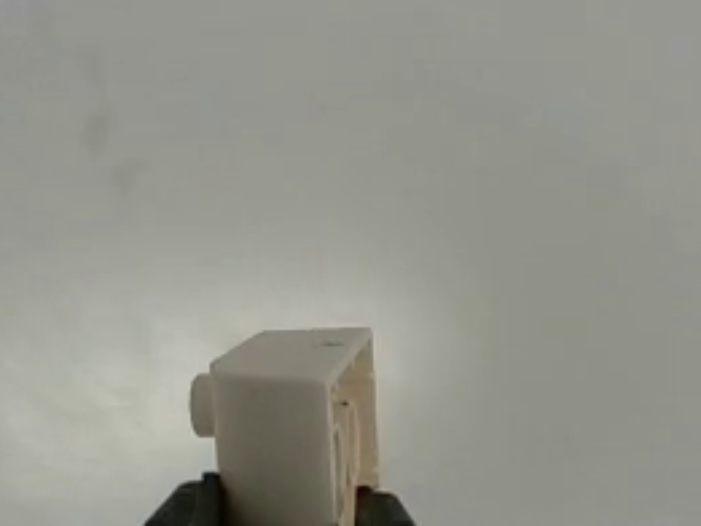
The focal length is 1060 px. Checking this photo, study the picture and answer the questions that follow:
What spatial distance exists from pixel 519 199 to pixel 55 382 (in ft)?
0.666

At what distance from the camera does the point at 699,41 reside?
503 millimetres

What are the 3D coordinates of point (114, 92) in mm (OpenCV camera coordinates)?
(-79, -56, 358)

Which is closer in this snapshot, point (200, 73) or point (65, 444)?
point (65, 444)

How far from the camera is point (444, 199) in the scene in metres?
0.416

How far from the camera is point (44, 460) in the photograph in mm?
324

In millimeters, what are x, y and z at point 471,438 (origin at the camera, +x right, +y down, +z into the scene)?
(47, 68, 404)

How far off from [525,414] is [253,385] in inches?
11.85

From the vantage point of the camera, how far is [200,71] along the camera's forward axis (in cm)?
37.4

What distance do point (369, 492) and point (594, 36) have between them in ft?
1.217

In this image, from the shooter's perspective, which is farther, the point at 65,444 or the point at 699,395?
the point at 699,395

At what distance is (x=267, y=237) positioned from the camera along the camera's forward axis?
0.376 metres

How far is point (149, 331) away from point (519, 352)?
0.505 ft

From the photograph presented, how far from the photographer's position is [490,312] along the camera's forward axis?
419 millimetres

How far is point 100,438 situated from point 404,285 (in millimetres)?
130

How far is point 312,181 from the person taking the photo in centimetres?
38.9

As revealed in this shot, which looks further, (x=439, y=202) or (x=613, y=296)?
(x=613, y=296)

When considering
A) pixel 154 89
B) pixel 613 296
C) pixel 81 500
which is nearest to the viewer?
pixel 81 500

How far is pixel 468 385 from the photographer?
0.408 metres

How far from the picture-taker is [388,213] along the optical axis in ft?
1.320

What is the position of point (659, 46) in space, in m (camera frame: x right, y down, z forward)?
(0.139, -0.096, 0.489)

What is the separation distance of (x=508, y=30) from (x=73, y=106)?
7.42 inches

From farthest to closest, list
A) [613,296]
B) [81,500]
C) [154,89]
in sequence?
[613,296] → [154,89] → [81,500]
